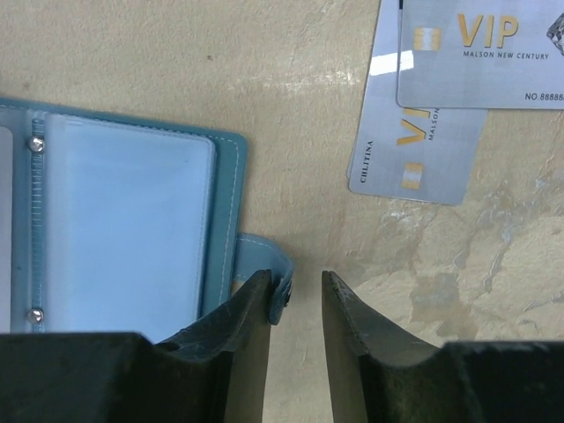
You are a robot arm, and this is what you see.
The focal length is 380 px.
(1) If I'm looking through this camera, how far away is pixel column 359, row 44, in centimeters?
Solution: Around 15.3 cm
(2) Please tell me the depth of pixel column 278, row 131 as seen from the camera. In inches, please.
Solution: Around 6.2 in
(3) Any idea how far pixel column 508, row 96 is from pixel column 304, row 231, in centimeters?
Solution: Around 10.6 cm
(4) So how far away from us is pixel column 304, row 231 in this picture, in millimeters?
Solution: Around 169 mm
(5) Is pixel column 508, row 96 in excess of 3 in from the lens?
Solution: Yep
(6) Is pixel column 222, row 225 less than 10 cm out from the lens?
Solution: Nope
